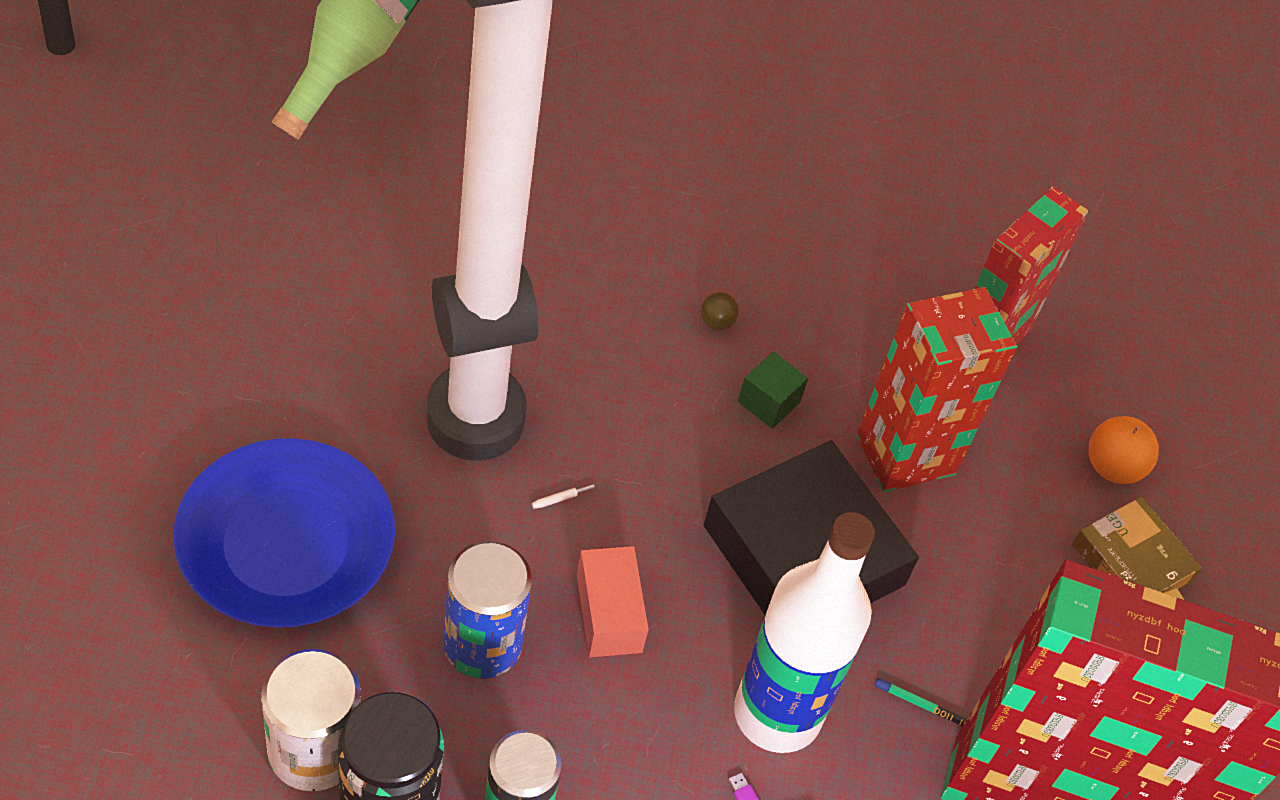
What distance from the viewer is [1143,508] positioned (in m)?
1.723

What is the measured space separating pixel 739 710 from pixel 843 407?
0.342m

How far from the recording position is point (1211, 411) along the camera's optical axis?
1.829 meters

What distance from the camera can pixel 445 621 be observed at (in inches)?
60.99

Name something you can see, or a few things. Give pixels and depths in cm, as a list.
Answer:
- plate [284,532]: 163.1 cm
- box [800,523]: 164.0 cm

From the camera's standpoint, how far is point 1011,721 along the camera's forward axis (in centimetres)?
143.3

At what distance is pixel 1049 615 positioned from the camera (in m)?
1.334

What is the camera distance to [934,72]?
2.043m

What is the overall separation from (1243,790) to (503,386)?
0.686 meters

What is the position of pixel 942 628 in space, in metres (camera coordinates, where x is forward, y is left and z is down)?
(1.659, -0.264, 0.200)

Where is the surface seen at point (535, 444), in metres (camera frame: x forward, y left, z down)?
(1.716, 0.094, 0.040)

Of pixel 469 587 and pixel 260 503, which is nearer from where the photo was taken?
pixel 469 587

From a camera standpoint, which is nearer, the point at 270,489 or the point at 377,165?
the point at 270,489

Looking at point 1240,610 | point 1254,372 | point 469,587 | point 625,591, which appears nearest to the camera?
point 469,587

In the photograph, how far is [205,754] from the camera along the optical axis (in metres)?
1.515

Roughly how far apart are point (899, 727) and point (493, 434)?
432 millimetres

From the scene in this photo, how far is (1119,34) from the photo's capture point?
211.1 centimetres

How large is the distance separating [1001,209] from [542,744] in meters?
0.827
